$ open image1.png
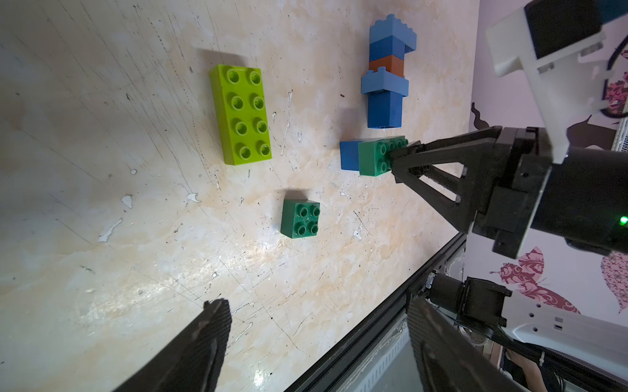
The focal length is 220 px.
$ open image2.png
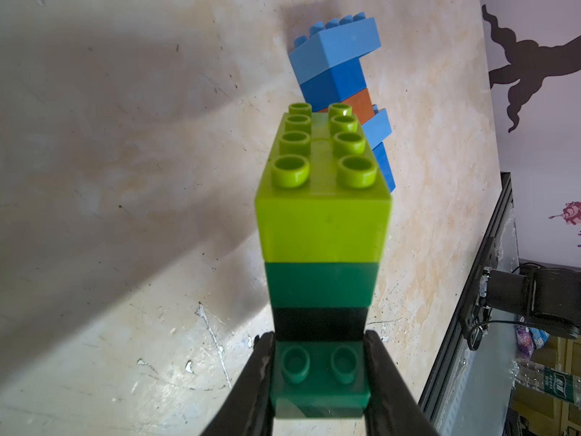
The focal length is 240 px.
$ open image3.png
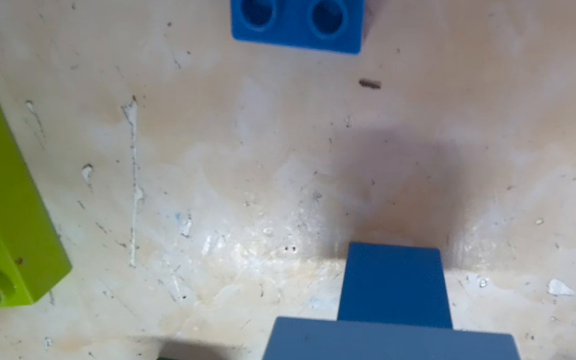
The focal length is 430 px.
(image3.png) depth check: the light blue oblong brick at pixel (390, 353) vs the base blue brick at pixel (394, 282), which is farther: base blue brick
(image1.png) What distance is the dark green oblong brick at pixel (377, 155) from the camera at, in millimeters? 211
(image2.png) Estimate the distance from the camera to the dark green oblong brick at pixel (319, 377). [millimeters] 77
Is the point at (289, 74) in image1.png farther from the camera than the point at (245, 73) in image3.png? Yes.
